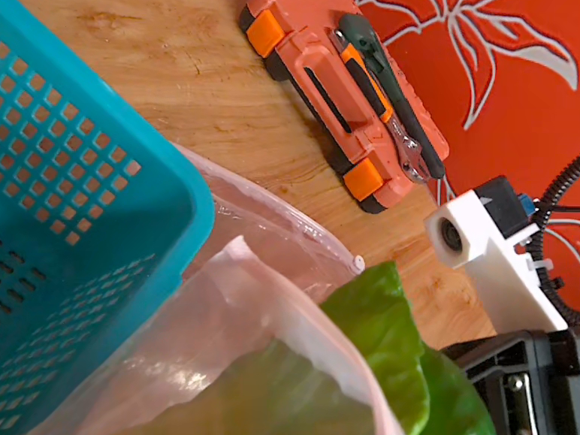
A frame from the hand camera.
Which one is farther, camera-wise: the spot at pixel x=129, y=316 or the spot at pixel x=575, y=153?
spot at pixel x=575, y=153
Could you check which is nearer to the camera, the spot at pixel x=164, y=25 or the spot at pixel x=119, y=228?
spot at pixel x=119, y=228
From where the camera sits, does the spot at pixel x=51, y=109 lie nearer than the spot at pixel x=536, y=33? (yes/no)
Yes.
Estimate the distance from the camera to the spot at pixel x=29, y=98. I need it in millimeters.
316
